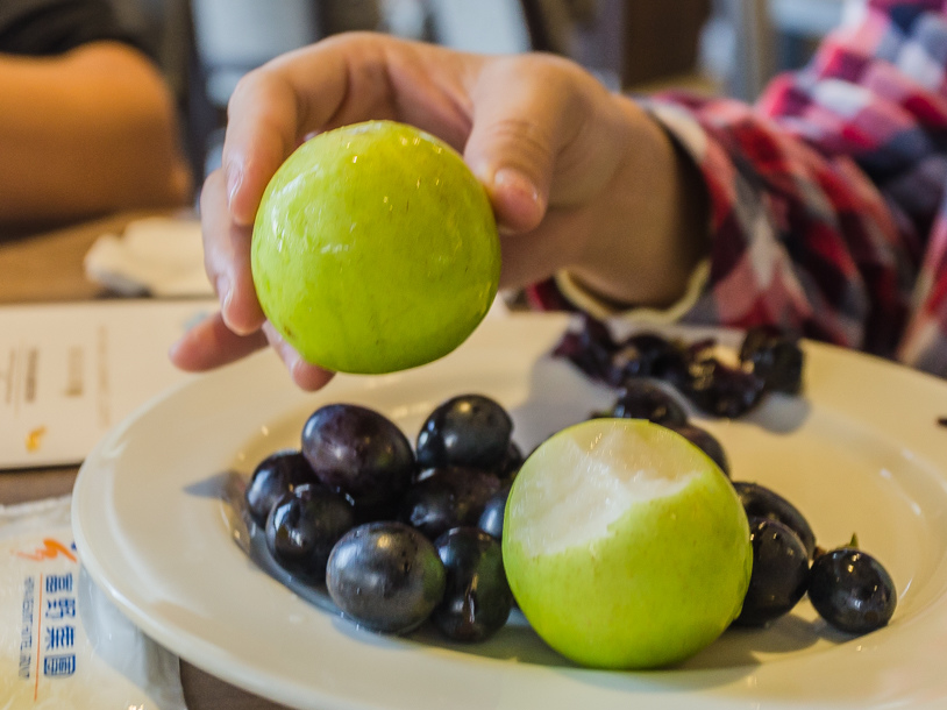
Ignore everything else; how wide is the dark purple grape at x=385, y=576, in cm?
I'd say 2.3 cm.
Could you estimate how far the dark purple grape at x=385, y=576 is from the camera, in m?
Depth: 0.277 m.
